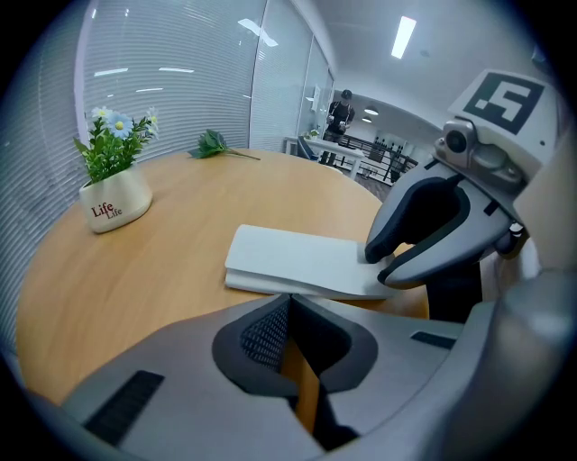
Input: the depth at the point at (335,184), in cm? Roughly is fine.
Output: I'd say 38 centimeters.
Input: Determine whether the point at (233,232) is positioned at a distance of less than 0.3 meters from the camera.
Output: yep
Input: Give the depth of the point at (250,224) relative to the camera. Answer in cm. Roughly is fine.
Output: Depth: 19 centimeters.
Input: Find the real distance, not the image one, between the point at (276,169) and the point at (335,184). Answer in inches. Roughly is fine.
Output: Around 7 inches.
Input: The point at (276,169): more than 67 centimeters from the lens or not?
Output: nope
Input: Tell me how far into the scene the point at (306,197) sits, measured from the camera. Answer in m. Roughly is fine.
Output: The depth is 0.28 meters.
